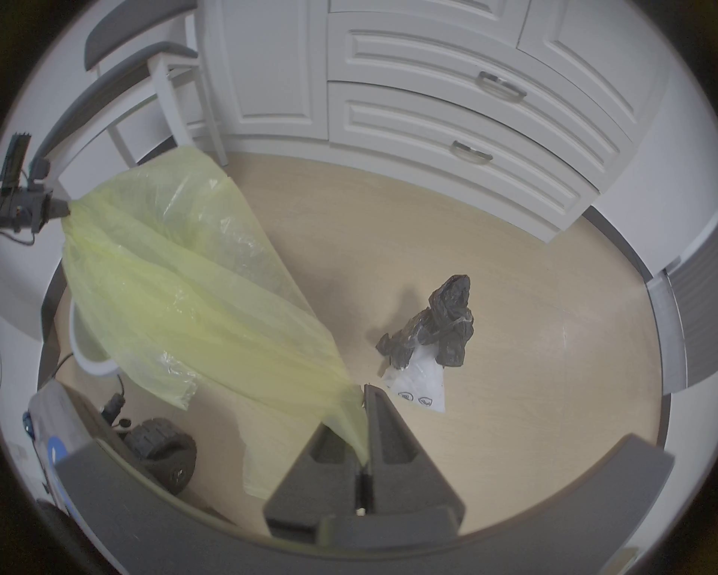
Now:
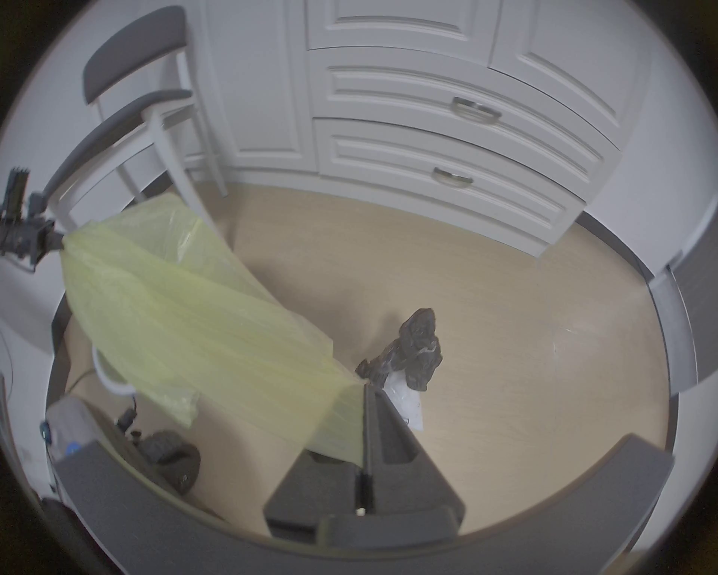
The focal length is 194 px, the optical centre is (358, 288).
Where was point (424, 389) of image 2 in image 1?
[461, 363]
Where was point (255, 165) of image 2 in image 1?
[260, 132]
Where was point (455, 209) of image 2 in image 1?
[471, 187]
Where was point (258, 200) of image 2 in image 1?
[262, 168]
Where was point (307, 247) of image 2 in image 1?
[315, 216]
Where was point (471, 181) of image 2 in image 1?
[490, 158]
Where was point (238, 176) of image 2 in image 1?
[240, 145]
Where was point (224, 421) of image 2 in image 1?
[222, 405]
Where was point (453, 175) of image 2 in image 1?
[473, 150]
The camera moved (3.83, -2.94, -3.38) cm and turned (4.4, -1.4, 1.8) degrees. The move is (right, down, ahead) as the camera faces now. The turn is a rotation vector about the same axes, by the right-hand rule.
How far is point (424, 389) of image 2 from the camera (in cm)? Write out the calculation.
Same point in image 1: (461, 363)
Lens distortion: too large to triangulate
Depth by eye ≈ 21.2 cm
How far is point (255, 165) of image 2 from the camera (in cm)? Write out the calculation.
Same point in image 1: (260, 132)
Lens distortion: too large to triangulate
Depth by eye ≈ 59.4 cm
